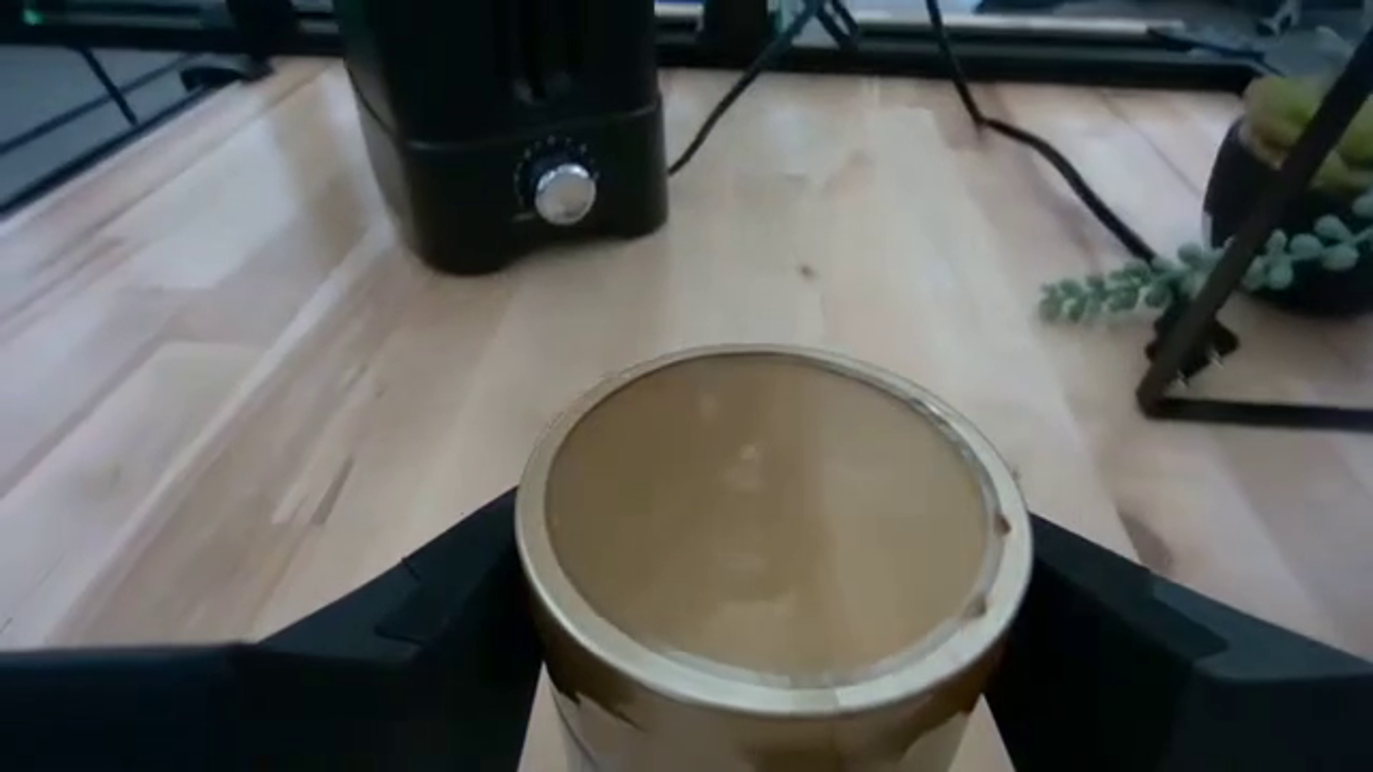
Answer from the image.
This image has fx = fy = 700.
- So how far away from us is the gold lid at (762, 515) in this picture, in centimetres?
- 11 centimetres from the camera.
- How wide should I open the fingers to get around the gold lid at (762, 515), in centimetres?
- I'd estimate 6 centimetres.
